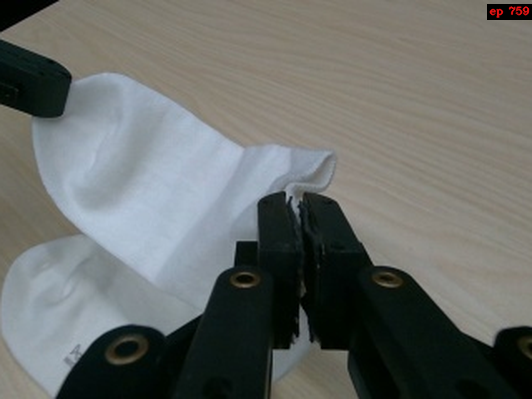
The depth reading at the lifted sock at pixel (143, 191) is 183 mm.
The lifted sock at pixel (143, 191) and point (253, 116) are 132 mm apart.
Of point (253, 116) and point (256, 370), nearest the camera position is point (256, 370).
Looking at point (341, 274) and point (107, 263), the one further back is point (107, 263).
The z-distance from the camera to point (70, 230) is 241 mm.
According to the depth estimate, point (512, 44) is 311 mm from the camera.
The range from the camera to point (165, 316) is 196 mm.
